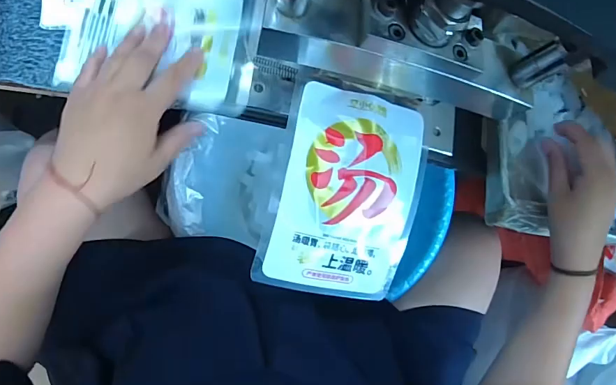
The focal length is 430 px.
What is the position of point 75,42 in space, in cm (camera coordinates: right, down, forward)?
(-21.4, -14.7, 35.1)

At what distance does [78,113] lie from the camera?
1.024ft

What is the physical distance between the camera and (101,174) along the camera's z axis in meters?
0.30

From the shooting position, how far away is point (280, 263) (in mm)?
340

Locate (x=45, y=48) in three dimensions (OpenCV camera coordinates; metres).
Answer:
(-0.248, -0.146, 0.348)

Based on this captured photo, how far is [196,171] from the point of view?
535 mm

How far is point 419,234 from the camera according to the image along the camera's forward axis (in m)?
0.59

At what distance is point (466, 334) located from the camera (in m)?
0.57

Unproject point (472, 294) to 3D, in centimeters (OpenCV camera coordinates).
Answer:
(24.4, 14.2, 58.4)

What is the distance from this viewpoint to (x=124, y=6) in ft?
1.19

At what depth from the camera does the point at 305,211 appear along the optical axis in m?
0.34

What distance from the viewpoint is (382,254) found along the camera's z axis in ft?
1.20

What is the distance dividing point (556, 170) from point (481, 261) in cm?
25.2
